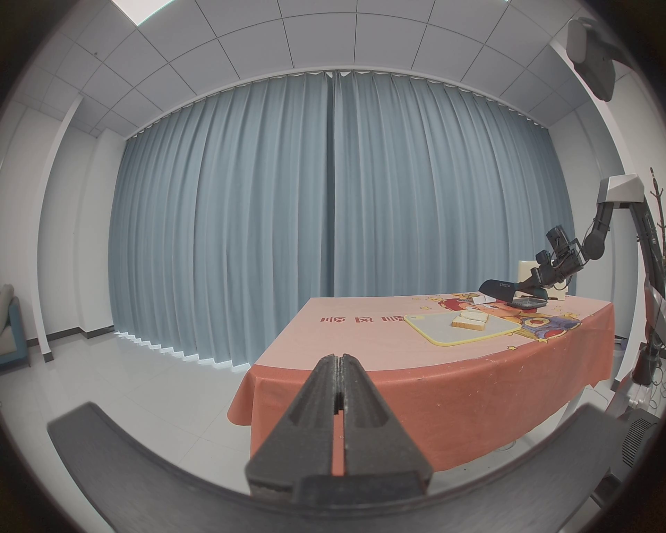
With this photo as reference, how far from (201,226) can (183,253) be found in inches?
11.18

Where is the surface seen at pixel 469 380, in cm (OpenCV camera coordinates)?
(19.5, 16.5, 19.0)

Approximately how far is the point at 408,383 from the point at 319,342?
7.52 inches

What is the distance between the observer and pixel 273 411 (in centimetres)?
19.0

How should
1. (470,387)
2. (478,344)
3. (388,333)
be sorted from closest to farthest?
(470,387), (478,344), (388,333)

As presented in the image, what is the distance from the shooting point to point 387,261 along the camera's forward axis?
111.6 centimetres

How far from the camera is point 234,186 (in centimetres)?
107.5

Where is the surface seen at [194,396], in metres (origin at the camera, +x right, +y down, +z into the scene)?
(-0.950, 0.906, 0.867)

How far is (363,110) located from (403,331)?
57.09 inches

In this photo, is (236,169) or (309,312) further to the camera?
(236,169)

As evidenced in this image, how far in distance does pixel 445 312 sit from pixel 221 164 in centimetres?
155.9

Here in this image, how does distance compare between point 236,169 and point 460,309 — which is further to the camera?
point 236,169

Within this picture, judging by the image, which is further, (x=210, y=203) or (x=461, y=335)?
(x=210, y=203)

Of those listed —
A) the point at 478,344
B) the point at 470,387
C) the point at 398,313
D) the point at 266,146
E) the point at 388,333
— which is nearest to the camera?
the point at 470,387

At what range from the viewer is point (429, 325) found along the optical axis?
15.55 inches

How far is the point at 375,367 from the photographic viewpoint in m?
0.24

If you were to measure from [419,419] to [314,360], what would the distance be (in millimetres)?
182

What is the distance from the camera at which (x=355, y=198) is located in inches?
44.84

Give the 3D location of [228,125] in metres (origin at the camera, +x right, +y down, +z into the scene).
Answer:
(-0.827, -1.113, 1.084)

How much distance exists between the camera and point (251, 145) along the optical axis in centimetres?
103.4

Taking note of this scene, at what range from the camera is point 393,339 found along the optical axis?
341 mm

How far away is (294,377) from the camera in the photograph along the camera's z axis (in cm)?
21.1

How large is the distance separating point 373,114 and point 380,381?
1.54m
